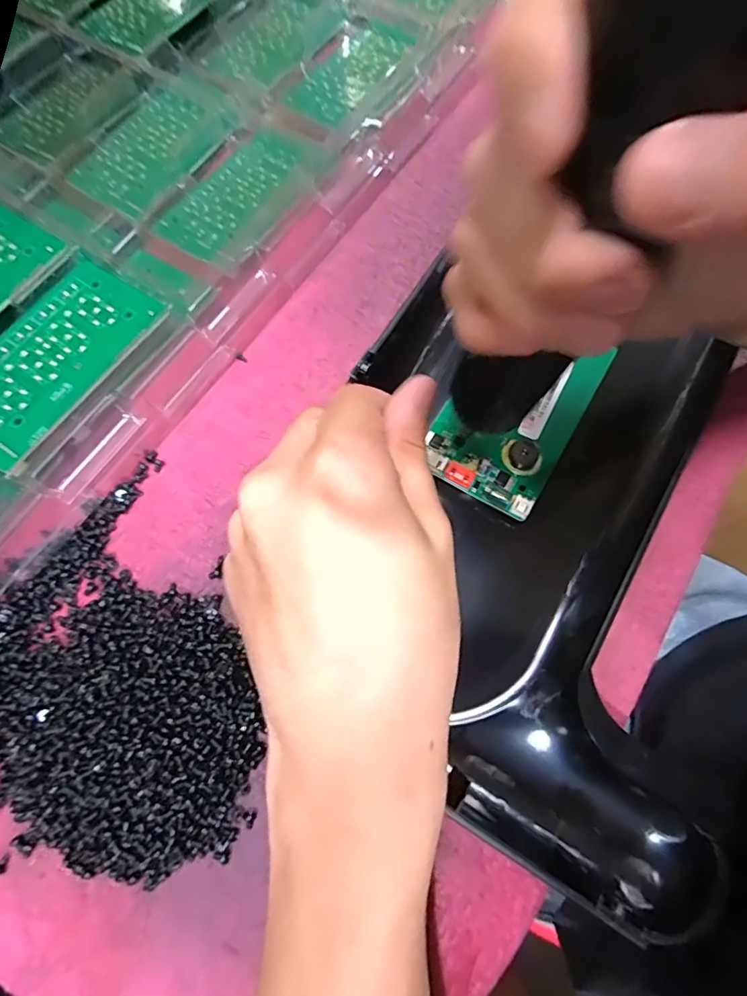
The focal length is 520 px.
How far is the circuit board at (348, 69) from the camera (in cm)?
33.0
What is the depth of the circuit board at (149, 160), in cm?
30.9
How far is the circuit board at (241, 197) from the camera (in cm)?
29.9
